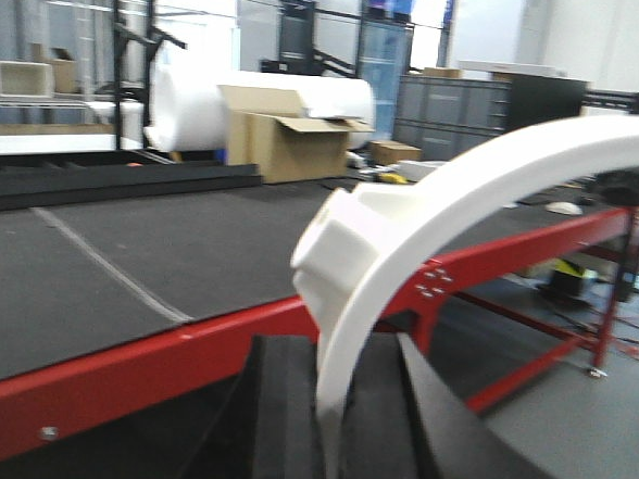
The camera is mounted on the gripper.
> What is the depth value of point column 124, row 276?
About 977mm
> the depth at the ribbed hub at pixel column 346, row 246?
About 96mm
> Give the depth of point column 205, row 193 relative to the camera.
About 1598mm
